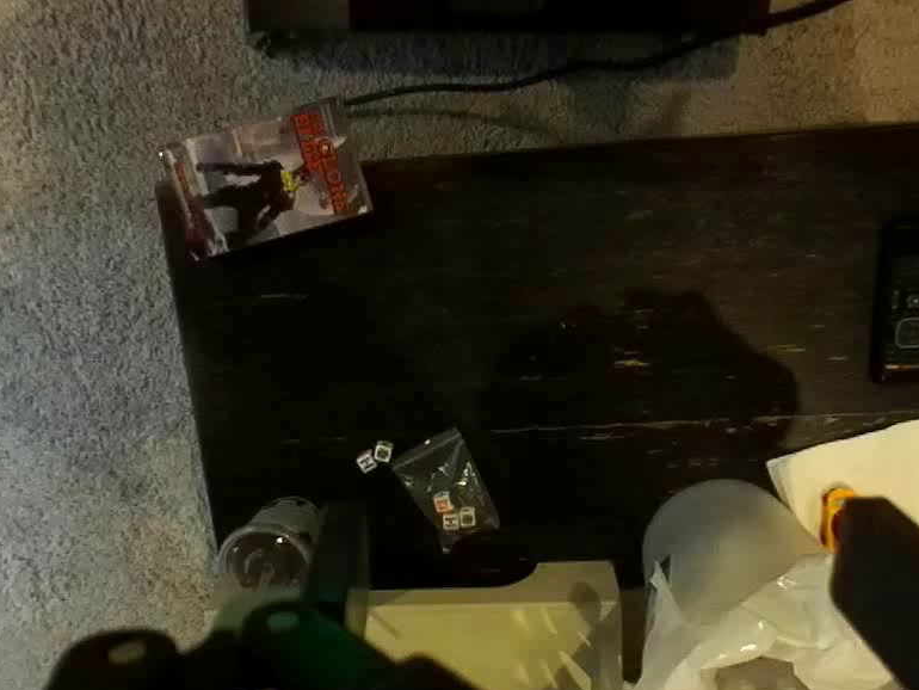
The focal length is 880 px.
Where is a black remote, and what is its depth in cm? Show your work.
Location: (913, 242)
Edge pixels: (903, 377), (916, 214)
Apparent size = √((916 - 903)² + (377 - 214)²) = 164 px
Real size ≈ 15.2 cm
Distance from the camera = focal length · real size / apparent size = 880 · 15.2 / 164 = 81.6 cm
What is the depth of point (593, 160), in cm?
80.6
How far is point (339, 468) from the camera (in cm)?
92.6
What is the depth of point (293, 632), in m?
0.11
